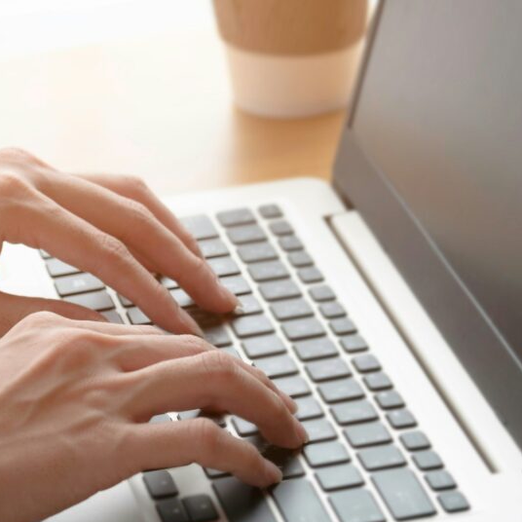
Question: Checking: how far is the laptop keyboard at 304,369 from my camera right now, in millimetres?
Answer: 773

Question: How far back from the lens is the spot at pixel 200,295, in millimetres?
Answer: 800

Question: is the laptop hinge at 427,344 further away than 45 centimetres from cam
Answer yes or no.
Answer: yes

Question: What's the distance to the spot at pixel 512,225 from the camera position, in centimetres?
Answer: 75.2

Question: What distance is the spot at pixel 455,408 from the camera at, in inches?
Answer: 29.6

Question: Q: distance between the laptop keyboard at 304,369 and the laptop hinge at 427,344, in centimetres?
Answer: 5.1

